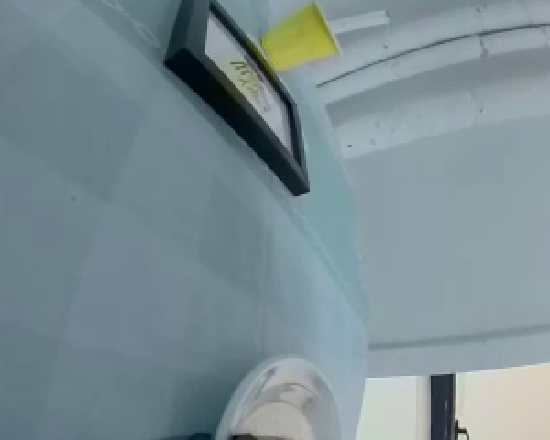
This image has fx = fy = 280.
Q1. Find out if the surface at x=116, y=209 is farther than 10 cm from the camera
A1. no

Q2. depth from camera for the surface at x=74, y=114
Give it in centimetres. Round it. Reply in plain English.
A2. I'd say 8 cm.

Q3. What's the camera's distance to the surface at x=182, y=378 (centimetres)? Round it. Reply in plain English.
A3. It's 9 cm away.

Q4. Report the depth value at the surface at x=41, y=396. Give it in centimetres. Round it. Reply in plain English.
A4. About 4 cm.

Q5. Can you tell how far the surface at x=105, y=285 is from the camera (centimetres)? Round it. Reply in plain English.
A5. 7 cm from the camera.

